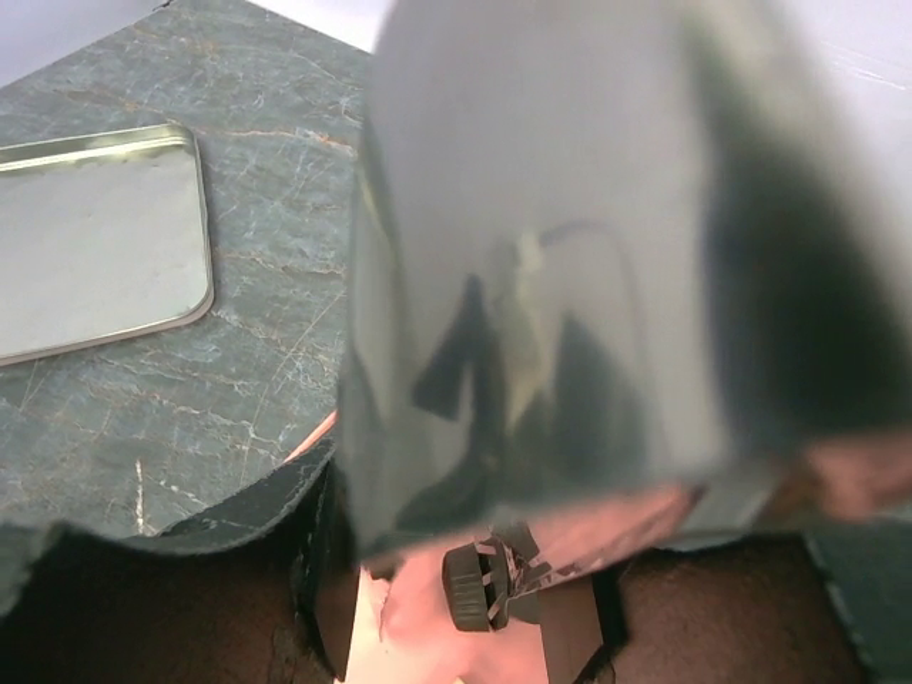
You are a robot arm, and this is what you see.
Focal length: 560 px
### is the tray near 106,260 on the gripper's right side
Nope.

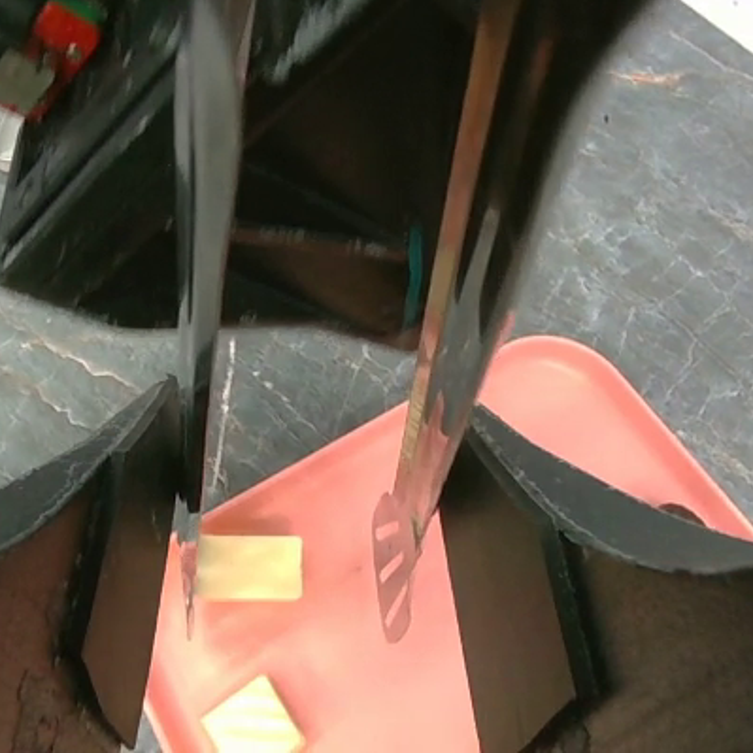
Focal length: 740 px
### is the pink tray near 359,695 on the gripper's right side
Yep.

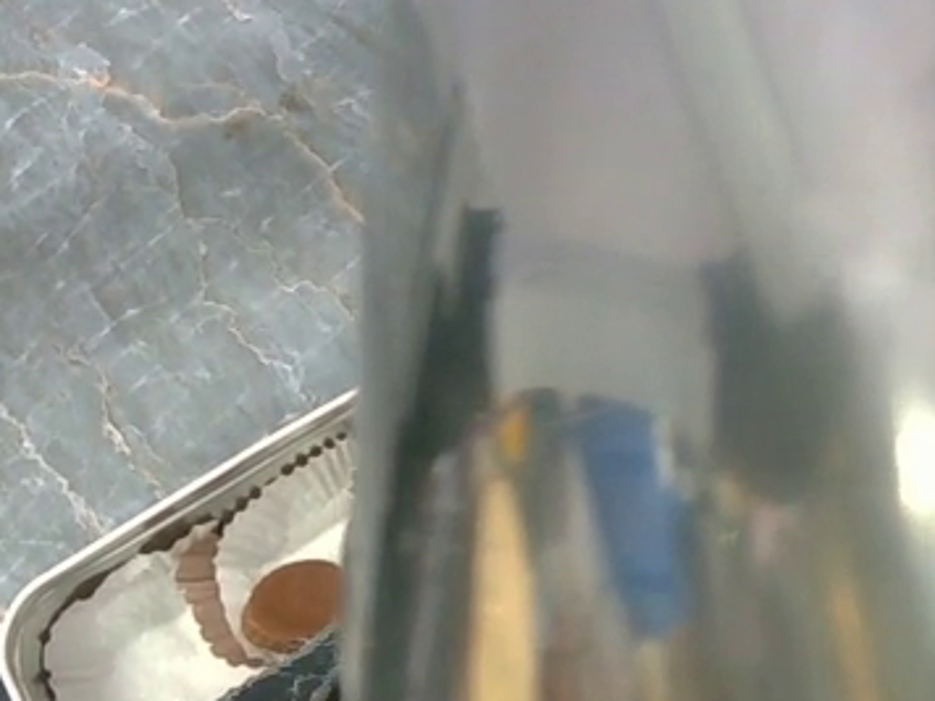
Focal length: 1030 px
### is the tray near 216,492 on the gripper's right side
Nope.

